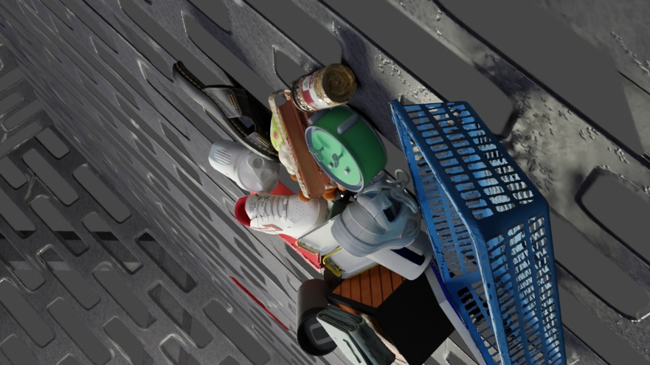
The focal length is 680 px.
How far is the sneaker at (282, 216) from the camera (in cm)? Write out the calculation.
Edge pixels: (235, 206), (326, 220)
Real size across the view ~ 17.8 cm
Apparent size = sqrt((326 - 235)**2 + (220 - 206)**2) = 92 px
Depth = focal length * real size / apparent size = 680 * 17.8 / 92 = 131.6 cm
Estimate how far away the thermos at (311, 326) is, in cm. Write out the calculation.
Edge pixels: (310, 279), (317, 356)
Real size across the view ~ 15.3 cm
Apparent size = sqrt((317 - 310)**2 + (356 - 279)**2) = 77 px
Depth = focal length * real size / apparent size = 680 * 15.3 / 77 = 135.1 cm
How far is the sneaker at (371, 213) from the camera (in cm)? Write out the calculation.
Edge pixels: (332, 235), (418, 204)
Real size across the view ~ 12.7 cm
Apparent size = sqrt((418 - 332)**2 + (235 - 204)**2) = 91 px
Depth = focal length * real size / apparent size = 680 * 12.7 / 91 = 94.9 cm
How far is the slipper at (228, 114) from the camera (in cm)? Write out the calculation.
Edge pixels: (173, 63), (278, 154)
Real size across the view ~ 25.6 cm
Apparent size = sqrt((278 - 173)**2 + (154 - 63)**2) = 139 px
Depth = focal length * real size / apparent size = 680 * 25.6 / 139 = 125.2 cm
